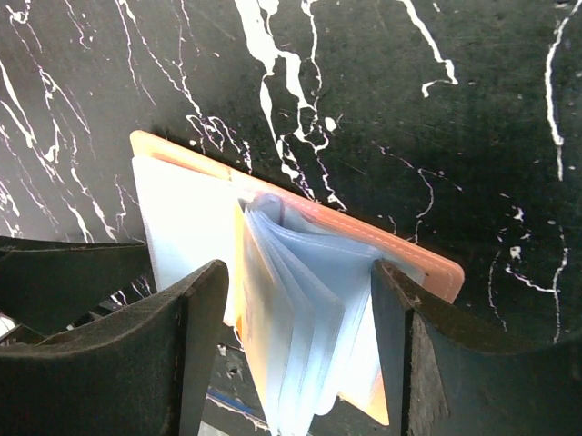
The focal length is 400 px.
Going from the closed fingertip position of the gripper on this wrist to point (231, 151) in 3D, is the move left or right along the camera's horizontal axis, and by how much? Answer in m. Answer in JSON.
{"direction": "left", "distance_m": 0.027}

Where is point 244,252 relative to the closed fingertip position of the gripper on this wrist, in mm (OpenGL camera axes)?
(-22, 4, -22)

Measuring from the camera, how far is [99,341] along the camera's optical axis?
0.243 ft

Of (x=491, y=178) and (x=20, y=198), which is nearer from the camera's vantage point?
(x=491, y=178)

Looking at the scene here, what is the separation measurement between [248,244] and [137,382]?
0.090 m

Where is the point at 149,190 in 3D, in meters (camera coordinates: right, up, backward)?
(-0.069, 0.014, -0.198)

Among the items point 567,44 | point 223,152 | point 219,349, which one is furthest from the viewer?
point 219,349

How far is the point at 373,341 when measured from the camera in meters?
0.163

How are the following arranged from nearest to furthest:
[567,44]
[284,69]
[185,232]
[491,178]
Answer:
[567,44] < [491,178] < [284,69] < [185,232]

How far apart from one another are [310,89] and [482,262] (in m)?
0.082

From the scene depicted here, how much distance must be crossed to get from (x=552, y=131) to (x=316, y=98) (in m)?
0.071

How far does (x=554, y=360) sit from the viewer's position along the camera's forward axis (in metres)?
0.040

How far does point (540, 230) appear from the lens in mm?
112

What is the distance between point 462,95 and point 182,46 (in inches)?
4.21

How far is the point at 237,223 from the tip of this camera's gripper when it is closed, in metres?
0.040

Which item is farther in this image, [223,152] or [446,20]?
[223,152]

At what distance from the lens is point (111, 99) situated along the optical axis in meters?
0.197

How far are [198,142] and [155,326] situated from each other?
0.355 feet

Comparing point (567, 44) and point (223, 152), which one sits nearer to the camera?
point (567, 44)

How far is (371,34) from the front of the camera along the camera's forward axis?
0.113 metres

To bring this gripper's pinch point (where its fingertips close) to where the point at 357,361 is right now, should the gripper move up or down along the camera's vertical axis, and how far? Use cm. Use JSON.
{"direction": "down", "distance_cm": 4.4}

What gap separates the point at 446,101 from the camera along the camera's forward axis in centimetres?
11.0

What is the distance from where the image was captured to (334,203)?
151 mm

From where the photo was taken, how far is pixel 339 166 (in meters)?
0.141

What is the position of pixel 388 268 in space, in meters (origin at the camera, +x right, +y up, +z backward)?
(0.032, -0.017, -0.128)

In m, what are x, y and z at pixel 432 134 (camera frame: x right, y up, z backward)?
(0.043, 0.025, -0.117)

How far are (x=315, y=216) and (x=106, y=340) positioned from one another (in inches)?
3.73
